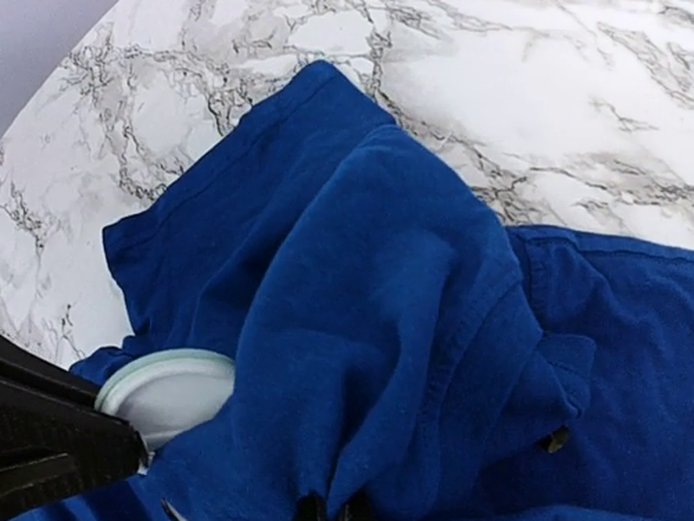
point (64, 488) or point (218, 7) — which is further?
point (218, 7)

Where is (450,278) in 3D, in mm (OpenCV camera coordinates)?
(25, 4, 115)

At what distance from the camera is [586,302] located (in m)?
0.170

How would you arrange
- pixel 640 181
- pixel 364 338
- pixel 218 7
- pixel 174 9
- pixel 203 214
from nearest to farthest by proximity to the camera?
1. pixel 364 338
2. pixel 640 181
3. pixel 203 214
4. pixel 218 7
5. pixel 174 9

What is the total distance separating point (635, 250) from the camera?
173 millimetres

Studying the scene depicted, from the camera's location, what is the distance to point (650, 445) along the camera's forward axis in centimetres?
14.7

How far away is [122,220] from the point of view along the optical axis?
0.255m

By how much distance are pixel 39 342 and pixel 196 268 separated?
0.437ft

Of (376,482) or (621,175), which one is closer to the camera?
(376,482)

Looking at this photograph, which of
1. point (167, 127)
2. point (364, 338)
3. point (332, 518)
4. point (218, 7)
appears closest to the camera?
point (332, 518)

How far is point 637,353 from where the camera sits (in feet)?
0.523

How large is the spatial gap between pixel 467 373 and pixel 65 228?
0.931 feet

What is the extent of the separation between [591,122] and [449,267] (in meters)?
0.145

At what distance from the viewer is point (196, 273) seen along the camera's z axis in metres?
0.227

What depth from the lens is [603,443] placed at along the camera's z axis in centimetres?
15.3

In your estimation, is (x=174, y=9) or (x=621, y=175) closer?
(x=621, y=175)

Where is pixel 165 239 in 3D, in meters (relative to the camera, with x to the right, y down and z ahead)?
(-0.096, -0.011, 0.241)

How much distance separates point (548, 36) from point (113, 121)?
0.292 metres

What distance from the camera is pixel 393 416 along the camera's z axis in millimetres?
93

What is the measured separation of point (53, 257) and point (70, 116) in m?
0.132

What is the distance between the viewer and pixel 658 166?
0.610ft

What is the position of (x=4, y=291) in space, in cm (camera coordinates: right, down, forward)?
(-24.9, 2.1, 28.7)

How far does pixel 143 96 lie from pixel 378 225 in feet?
0.874
